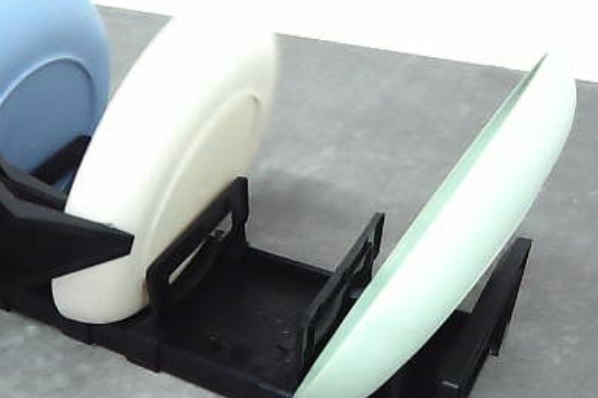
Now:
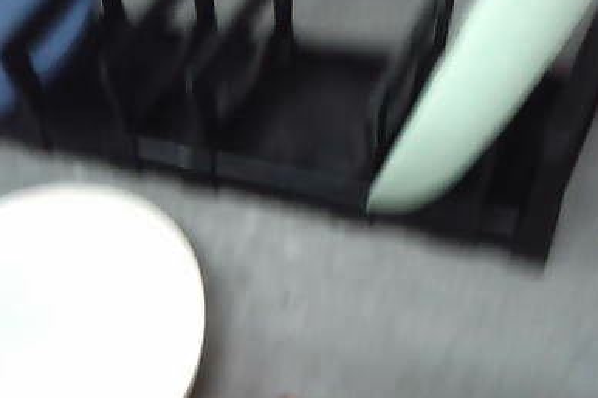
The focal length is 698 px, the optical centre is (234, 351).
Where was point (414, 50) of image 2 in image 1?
[345, 277]
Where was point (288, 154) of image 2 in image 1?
[226, 346]
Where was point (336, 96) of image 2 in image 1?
[274, 303]
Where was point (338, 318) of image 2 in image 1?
out of view
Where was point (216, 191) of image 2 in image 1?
[156, 369]
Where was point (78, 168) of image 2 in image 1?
[30, 328]
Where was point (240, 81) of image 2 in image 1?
[192, 277]
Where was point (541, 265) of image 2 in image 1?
out of view
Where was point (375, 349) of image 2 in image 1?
out of view
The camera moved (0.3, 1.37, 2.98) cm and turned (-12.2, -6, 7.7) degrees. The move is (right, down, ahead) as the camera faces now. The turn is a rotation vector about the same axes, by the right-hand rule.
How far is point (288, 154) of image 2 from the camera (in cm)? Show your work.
In image 1: (226, 346)
Lens distortion: small
Corrected for the turn = (226, 346) rotated by (12.2, 6, -7.7) degrees = (289, 191)
Disparity in y = 191 - 154 = 37 px
Pixels from centre = 191 - 351 = -160 px
Depth = (focal length · move down - pixels from centre · move ahead) / disparity = (698 · 1.37 - (-160) · 2.98) / 37 = (956.26 - (-476.8)) / 37 = 1433.06 / 37 = 38.7 cm
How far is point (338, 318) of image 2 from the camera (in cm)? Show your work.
In image 1: out of view, so can't triangulate
Depth by eye ≈ 33.4 cm
